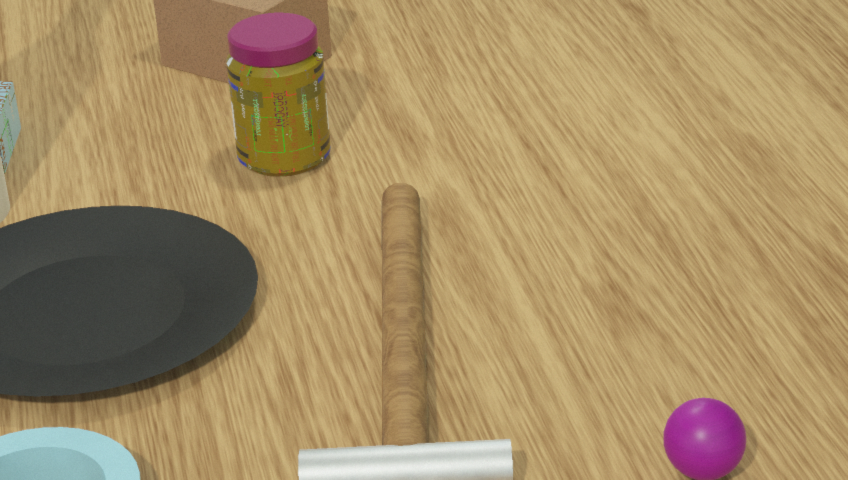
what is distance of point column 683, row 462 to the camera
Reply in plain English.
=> Point column 683, row 462 appears at a camera distance of 94.8 cm.
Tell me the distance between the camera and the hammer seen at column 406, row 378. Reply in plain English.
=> The scene depth at the hammer seen at column 406, row 378 is 101.4 cm.
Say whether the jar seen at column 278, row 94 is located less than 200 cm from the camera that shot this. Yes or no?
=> Yes
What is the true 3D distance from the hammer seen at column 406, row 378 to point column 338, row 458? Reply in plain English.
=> The segment joining the hammer seen at column 406, row 378 and point column 338, row 458 has a length of 7.8 cm.
